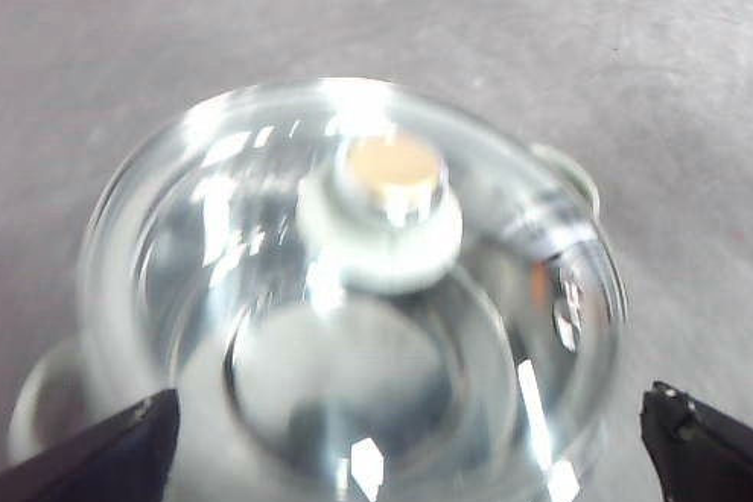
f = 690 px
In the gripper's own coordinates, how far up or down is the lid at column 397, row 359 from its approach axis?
5.3 inches down
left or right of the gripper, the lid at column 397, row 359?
left
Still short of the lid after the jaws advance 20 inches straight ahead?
no
